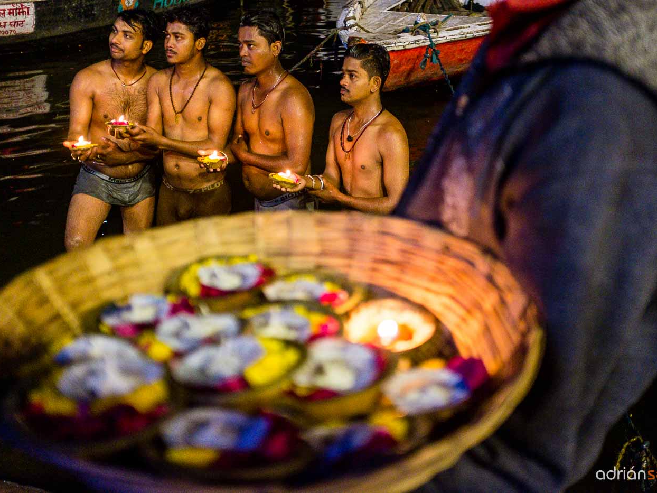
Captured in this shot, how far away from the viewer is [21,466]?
3870 mm

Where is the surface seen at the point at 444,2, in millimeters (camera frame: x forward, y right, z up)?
(14734, 2906, 6086)

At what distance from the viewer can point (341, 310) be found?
2.14m

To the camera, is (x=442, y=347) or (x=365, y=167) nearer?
(x=442, y=347)

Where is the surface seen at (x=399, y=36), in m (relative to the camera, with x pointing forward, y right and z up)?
(11.70, 1.40, 4.15)

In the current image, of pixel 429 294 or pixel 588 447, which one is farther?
pixel 429 294

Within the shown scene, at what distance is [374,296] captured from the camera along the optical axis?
223 centimetres

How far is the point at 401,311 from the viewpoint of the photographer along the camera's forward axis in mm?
2082

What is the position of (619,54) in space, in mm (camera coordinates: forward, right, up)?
(1318, 653, 431)

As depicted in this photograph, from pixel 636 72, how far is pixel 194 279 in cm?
155

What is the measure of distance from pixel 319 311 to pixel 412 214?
47cm

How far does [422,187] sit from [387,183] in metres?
3.03

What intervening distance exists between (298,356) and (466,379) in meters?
0.51

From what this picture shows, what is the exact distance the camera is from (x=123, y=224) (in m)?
6.61

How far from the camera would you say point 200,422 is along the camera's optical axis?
1588 mm

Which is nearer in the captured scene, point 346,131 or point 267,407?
point 267,407

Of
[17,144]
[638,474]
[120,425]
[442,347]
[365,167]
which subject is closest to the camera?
[120,425]

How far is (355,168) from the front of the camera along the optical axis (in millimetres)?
5137

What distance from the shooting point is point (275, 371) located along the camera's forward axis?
175 cm

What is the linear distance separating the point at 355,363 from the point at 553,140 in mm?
865

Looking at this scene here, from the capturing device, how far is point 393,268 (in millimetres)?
2199

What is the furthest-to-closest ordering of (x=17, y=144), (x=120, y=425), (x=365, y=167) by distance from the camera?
1. (x=17, y=144)
2. (x=365, y=167)
3. (x=120, y=425)

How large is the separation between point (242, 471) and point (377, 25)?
12.4 meters
